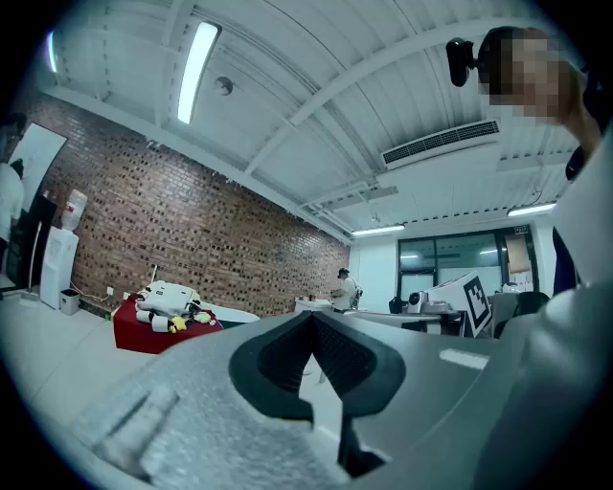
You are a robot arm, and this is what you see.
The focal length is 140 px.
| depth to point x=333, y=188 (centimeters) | 263 |
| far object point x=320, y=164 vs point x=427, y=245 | point x=427, y=245 |
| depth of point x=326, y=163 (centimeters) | 209 |
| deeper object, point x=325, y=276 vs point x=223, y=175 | point x=325, y=276 |
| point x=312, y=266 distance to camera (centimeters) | 319 |
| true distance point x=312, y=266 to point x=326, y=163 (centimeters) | 211 |
